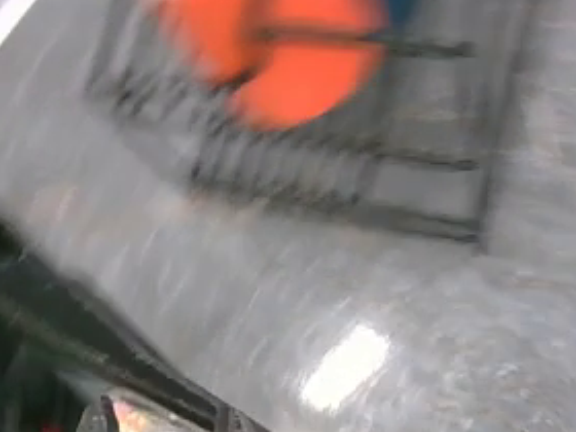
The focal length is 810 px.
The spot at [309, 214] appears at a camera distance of 54.6 cm.
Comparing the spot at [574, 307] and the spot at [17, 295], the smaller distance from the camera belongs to the spot at [17, 295].
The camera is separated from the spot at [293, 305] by 53.0 cm.
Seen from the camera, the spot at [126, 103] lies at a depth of 61.0 cm.
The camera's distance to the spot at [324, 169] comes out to 55.3 cm.
